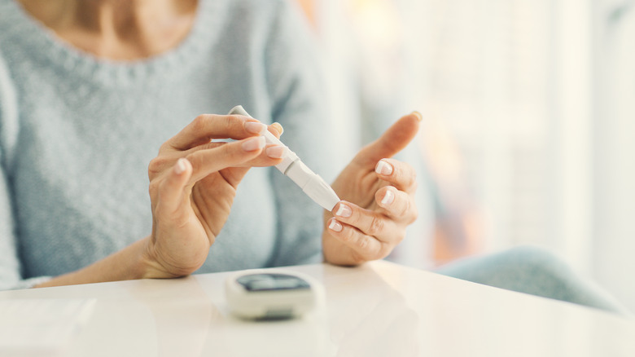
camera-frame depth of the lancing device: 18 inches
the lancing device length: 4 inches
